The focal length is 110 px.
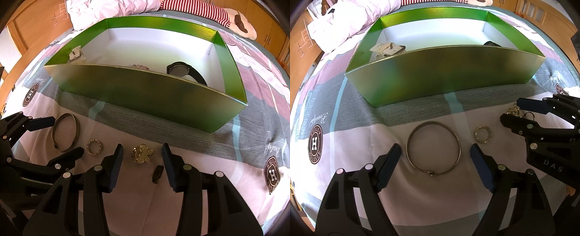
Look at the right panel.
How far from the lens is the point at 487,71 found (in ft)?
0.39

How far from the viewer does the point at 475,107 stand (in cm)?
13.6

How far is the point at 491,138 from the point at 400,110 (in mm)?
116

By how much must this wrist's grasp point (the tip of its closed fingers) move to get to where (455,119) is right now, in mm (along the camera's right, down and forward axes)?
(25, -31, 0)

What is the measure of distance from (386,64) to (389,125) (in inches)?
2.92

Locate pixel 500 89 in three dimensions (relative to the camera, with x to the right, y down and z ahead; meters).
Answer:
(0.101, -0.040, 0.148)

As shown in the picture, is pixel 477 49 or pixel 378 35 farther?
pixel 378 35

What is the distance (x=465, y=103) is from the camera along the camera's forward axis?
139 mm

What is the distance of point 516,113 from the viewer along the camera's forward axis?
128 mm

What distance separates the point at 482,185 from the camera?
9.8cm

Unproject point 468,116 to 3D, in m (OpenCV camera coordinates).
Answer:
(0.041, 0.002, 0.131)

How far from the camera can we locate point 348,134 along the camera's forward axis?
0.409 feet

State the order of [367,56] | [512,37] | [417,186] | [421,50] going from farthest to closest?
[512,37], [367,56], [417,186], [421,50]

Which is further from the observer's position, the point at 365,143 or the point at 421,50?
the point at 365,143

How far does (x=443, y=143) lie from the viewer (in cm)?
11.9

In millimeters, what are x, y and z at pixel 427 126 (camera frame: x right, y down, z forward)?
(-9, 13, 128)

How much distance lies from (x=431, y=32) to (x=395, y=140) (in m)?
0.26

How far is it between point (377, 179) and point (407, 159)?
0.05 m

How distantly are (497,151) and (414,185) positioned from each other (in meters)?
0.10

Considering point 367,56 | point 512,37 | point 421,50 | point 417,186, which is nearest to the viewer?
point 421,50

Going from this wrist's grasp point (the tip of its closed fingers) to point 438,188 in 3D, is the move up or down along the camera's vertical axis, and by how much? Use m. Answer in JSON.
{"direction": "down", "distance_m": 0.042}

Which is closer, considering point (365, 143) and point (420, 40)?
point (365, 143)

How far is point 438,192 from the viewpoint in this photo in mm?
97

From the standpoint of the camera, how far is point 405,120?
132 mm

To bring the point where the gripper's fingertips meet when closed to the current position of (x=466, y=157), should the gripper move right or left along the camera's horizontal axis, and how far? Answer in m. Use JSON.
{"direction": "right", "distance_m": 0.035}

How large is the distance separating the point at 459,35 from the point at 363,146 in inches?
11.79

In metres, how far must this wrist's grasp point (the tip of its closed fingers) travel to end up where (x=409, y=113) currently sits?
0.05
